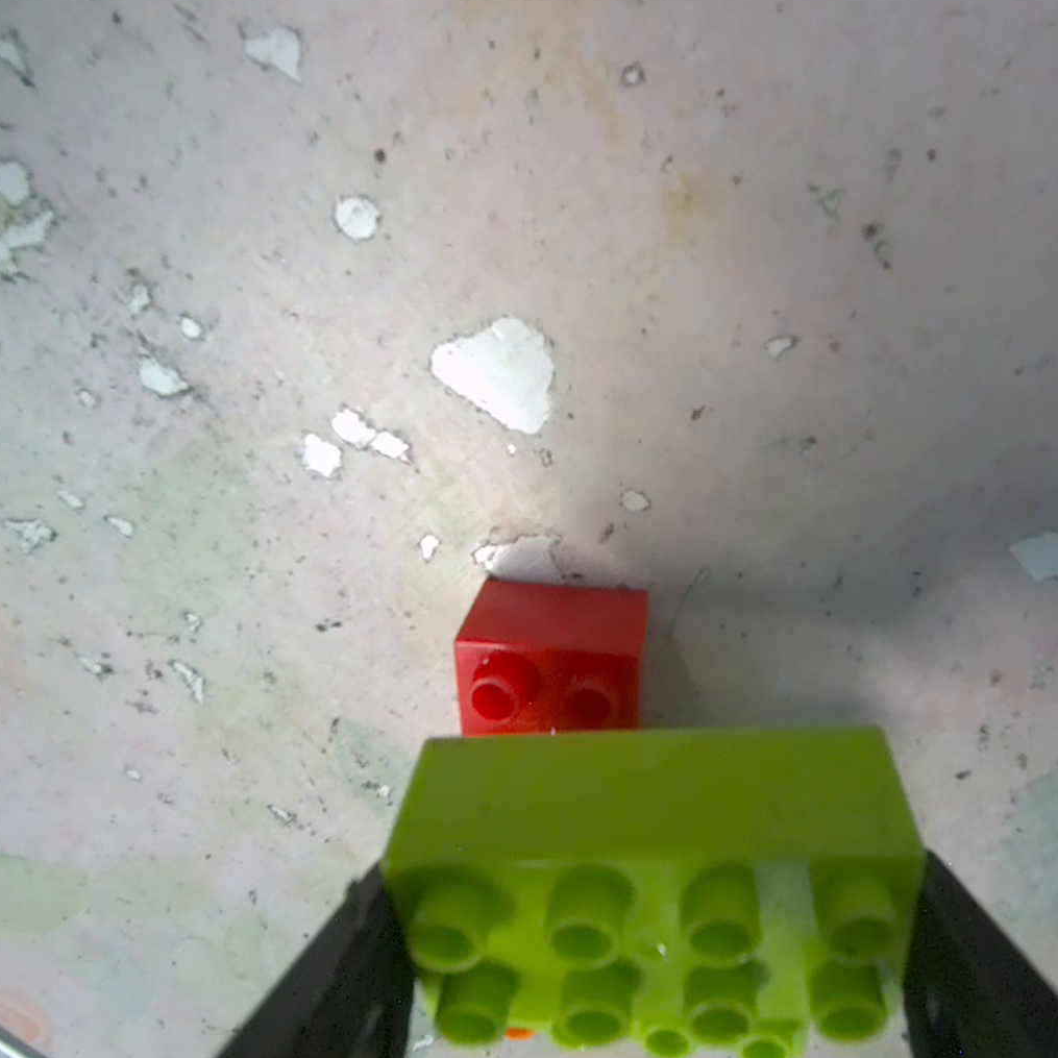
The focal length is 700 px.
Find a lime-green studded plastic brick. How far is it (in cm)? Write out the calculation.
Position in the image: (664, 891)
Opposite edges: (396, 904), (917, 898)
Size in pixels = √((917 − 396)² + (904 − 898)²) = 521 px
Physical size ≈ 6.2 cm
Distance from the camera = focal length × physical size / size in pixels = 700 × 6.2 / 521 = 8.3 cm
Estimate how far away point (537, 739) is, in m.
0.094
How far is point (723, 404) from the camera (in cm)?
12.1
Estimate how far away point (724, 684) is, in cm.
14.2
